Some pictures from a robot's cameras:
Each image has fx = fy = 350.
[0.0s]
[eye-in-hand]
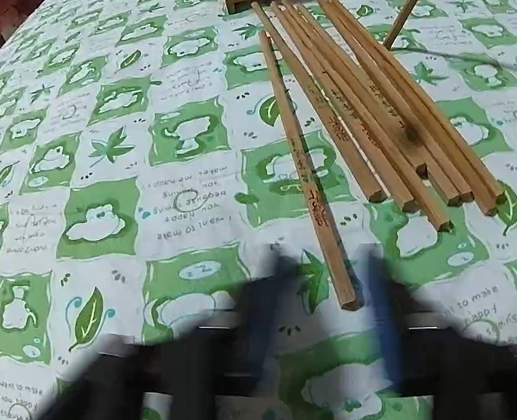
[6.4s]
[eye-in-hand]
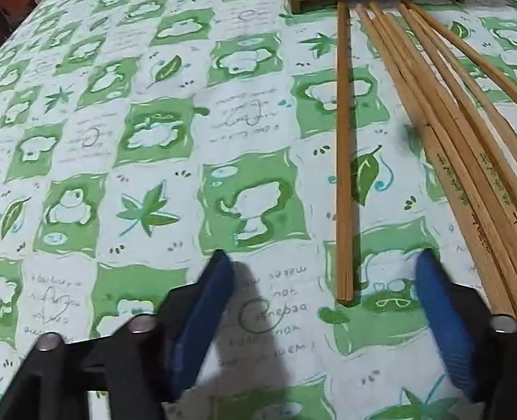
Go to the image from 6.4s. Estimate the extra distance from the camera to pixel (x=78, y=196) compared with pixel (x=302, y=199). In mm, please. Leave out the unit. 22
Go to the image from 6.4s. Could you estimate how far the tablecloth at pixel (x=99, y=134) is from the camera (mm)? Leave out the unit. 179
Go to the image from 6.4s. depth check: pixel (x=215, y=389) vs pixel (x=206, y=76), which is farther pixel (x=206, y=76)
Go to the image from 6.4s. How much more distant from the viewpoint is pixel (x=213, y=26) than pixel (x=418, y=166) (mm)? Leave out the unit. 76
